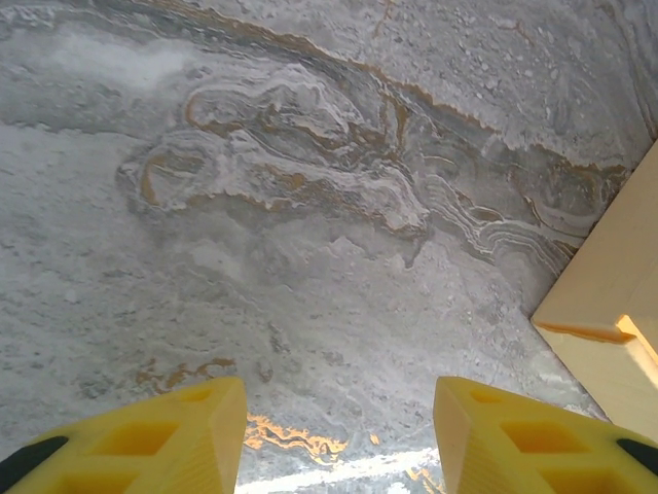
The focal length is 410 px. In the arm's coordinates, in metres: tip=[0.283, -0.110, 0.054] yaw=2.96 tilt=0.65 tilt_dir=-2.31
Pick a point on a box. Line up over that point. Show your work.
Box: pixel (612, 309)
Going straight down, the gripper lands at: (291, 366)
Error right in the picture ~ 0.106 m
Error up in the picture ~ 0.017 m
Picture right, in the arm's axes = (cos(yaw), sin(yaw)) = (cos(2.96), sin(2.96)) = (-0.984, 0.181)
Picture up, in the arm's axes = (-sin(yaw), cos(yaw)) = (-0.181, -0.984)
Move = error right * picture right + error up * picture up = 0.106 * (-0.984, 0.181) + 0.017 * (-0.181, -0.984) = (-0.107, 0.002) m
Target = tip + move = (0.283, -0.110) + (-0.107, 0.002) = (0.176, -0.108) m
Distance to move = sqrt((-0.107)**2 + 0.002**2) = 0.107 m
Lined up before the move (within 0.02 m)? 0.107 >= 0.02, so no
